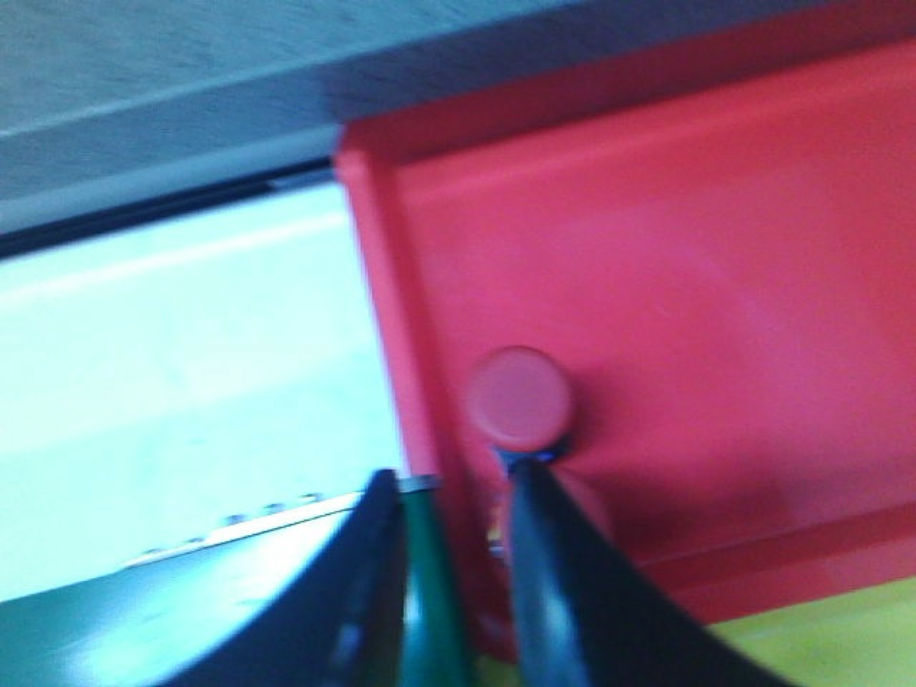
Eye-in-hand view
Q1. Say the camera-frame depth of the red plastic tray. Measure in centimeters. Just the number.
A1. 33.5

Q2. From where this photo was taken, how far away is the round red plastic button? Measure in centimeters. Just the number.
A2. 24.1

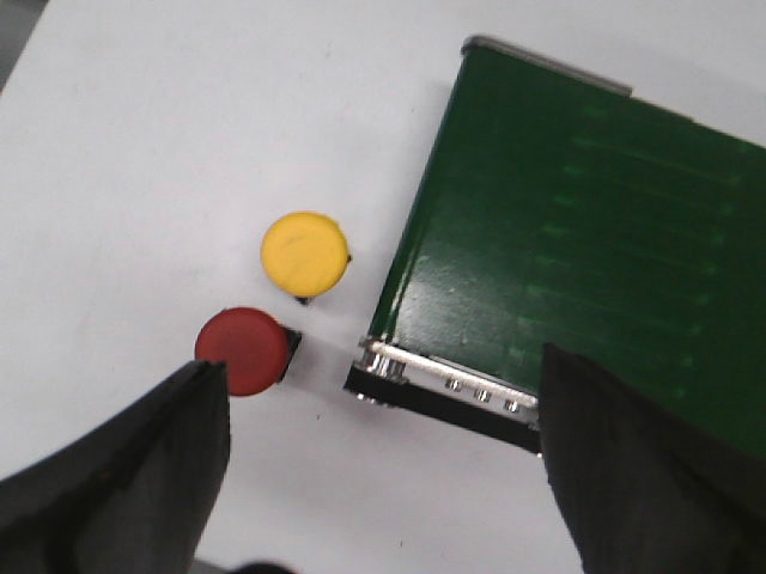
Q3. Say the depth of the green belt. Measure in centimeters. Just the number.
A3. 27.1

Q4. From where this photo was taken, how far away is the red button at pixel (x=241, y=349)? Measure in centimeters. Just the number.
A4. 25.1

